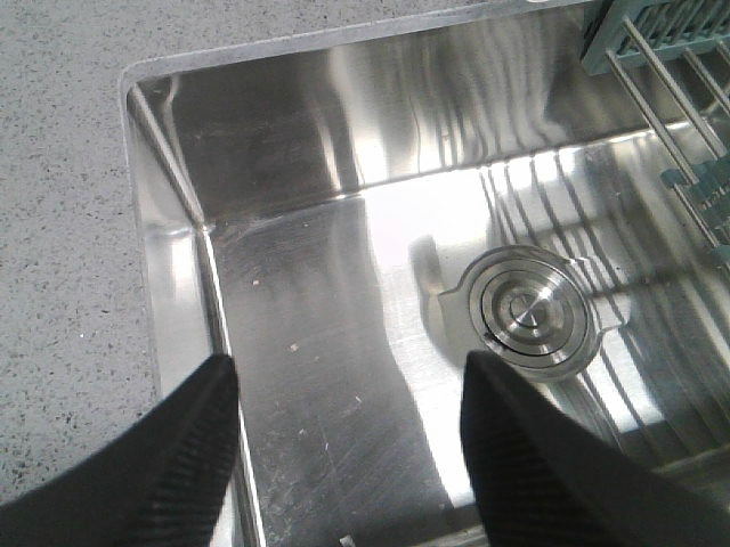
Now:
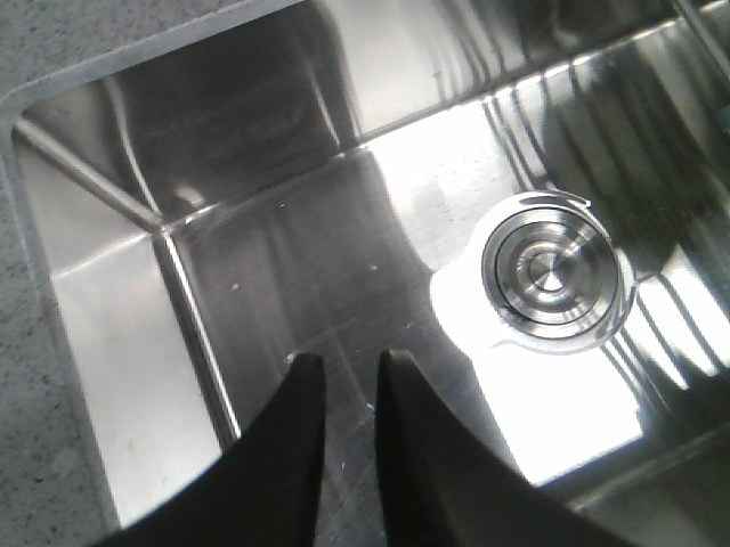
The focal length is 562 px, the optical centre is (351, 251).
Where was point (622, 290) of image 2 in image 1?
[590, 334]
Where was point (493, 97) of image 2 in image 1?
[488, 168]
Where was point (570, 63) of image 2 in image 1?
[556, 152]
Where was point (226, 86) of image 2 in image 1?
[285, 100]
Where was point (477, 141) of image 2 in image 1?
[474, 201]
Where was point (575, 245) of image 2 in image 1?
[551, 293]
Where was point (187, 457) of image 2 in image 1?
hidden
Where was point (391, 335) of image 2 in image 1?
[385, 344]
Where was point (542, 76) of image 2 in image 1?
[531, 159]
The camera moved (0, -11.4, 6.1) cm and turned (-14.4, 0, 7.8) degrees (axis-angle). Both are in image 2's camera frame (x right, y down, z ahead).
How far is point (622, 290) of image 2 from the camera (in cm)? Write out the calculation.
Same point in image 1: (590, 334)
Lens distortion: small
With the camera's turn undone = (590, 334) rotated by (14.4, 0, -7.8) degrees = (590, 159)
Shift in y = 159 - 290 = -131 px
Pixels from centre = 159 - 251 = -92 px
Depth = (focal length * move down - pixels from centre * move ahead) / shift = (562 * (-11.4) - (-92) * 6.1) / (-131) = (-6406.8 - (-561.2)) / (-131) = -5845.6 / (-131) = 44.6 cm
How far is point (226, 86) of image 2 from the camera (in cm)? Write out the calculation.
Same point in image 1: (285, 100)
Lens distortion: small
With the camera's turn undone = (285, 100) rotated by (14.4, 0, -7.8) degrees = (246, -54)
Shift in y = -54 - 86 = -140 px
Pixels from centre = -54 - 251 = -305 px
Depth = (focal length * move down - pixels from centre * move ahead) / shift = (562 * (-11.4) - (-305) * 6.1) / (-140) = (-6406.8 - (-1860.5)) / (-140) = -4546.3 / (-140) = 32.5 cm
